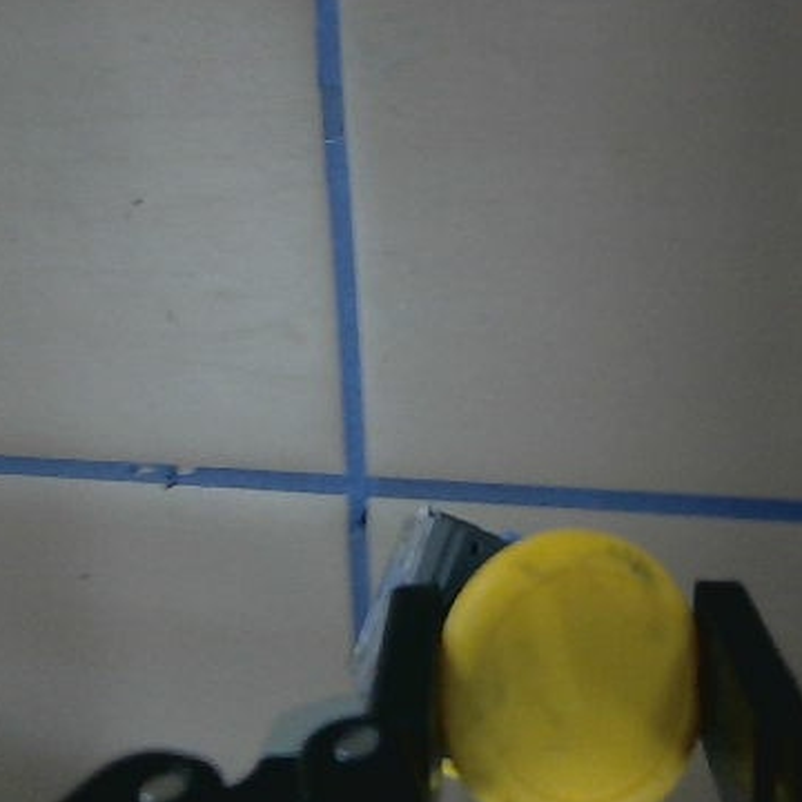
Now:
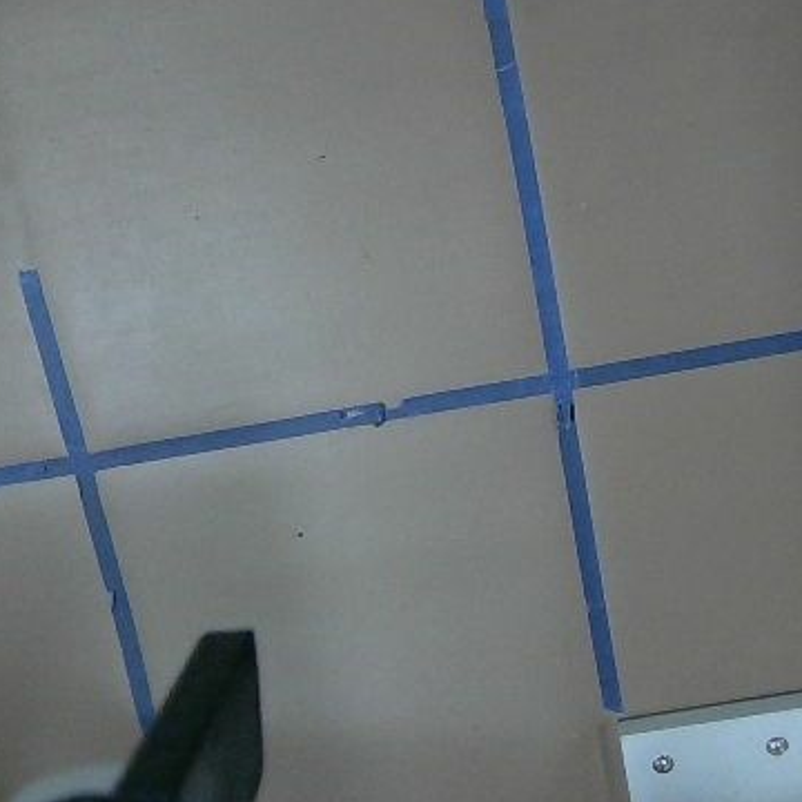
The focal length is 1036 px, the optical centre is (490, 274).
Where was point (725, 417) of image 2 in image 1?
hidden
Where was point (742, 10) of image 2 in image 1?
[602, 121]
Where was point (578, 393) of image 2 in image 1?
[373, 501]
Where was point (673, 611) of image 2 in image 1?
hidden
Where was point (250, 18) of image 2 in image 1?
[77, 43]
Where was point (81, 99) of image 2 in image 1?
out of view
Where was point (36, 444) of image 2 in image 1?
out of view
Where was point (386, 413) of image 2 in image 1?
[177, 477]
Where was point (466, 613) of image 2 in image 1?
[240, 697]
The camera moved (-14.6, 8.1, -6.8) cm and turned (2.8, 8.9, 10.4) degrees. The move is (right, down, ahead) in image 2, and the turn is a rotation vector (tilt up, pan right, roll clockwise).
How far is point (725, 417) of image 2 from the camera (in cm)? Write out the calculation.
Same point in image 1: hidden, so can't triangulate
Estimated depth ≈ 52.2 cm
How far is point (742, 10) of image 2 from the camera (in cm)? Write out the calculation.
Same point in image 1: (602, 121)
Lens distortion: small
Corrected for the turn = (602, 121) rotated by (-2.8, -8.9, -10.4) degrees = (417, 170)
Shift in x = 417 - 742 = -325 px
Pixels from centre = 417 - 490 = -73 px
Depth = (focal length × move right - pixels from centre × move ahead) / shift = (1036 × (-14.6) - (-73) × (-6.8)) / (-325) = (-15125.6 - 496.4) / (-325) = -15622 / (-325) = 48.1 cm
